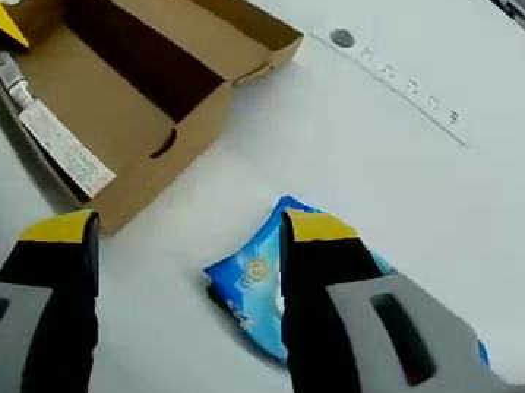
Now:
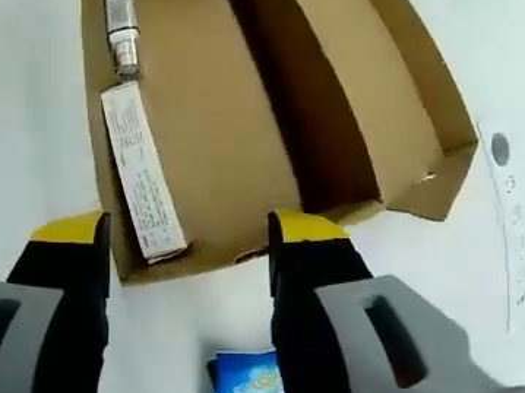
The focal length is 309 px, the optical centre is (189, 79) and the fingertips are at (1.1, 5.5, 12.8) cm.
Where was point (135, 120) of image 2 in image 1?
[46, 119]
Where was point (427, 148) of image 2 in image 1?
[259, 53]
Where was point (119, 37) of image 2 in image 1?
[15, 90]
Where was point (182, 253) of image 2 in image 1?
[116, 180]
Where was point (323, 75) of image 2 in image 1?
[172, 53]
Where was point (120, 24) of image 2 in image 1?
[12, 81]
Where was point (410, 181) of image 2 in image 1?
[251, 70]
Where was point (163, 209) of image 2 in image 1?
[88, 160]
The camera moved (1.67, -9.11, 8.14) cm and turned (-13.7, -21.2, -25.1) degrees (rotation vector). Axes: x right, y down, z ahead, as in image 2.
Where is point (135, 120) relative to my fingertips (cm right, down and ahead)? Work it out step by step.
Match in image 1: (46, 119)
Lens distortion: significant, but it mostly cancels in the depth
Corrected for the turn = (46, 119) rotated by (13.7, 21.2, 25.1) degrees = (178, 10)
Parallax in y = 10 - 120 = -110 px
Pixels from centre = 10 - 79 = -69 px
Depth = (focal length × move down - pixels from centre × move ahead) / parallax = (309 × (-9.11) - (-69) × 8.14) / (-110) = (-2814.99 - (-561.66)) / (-110) = -2253.33 / (-110) = 20.5 cm
Right of the camera = (x - centre x) × depth / focal length = (135 - 189) × 20.5 / 309 = -3.6 cm
Down from the camera = (y - centre y) × depth / focal length = (120 - 79) × 20.5 / 309 = 2.7 cm
Offset = (right, down, depth) - fingertips = (-3.6, 2.7, 20.5) - (1.1, 5.5, 12.8) = (-4.7, -2.8, 7.7) cm
If I closed now, would that point be between the fingertips? no
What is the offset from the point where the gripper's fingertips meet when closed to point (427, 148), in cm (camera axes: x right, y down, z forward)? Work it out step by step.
Match in image 1: (259, 53)
Lens distortion: too large to triangulate
Depth ≈ 19.7 cm
Right of the camera ≈ 20.1 cm
Down from the camera ≈ 5.8 cm
Offset = (right, down, depth) - fingertips = (20.1, 5.8, 19.7) - (1.1, 5.5, 12.8) = (19.0, 0.3, 6.9) cm
If I closed now, would that point be between the fingertips? no
